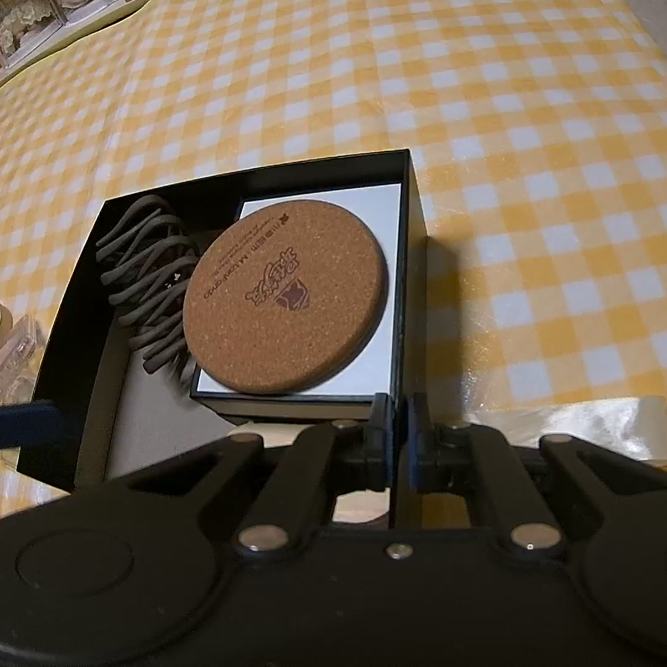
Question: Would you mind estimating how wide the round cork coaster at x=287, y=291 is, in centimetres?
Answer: about 9.5 centimetres

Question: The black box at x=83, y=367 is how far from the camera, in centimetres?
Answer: about 21.9 centimetres

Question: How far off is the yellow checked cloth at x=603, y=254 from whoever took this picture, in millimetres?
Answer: about 243 millimetres

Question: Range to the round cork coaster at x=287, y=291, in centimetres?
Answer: about 19.5 centimetres

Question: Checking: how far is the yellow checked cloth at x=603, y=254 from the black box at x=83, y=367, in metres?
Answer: about 0.305 metres

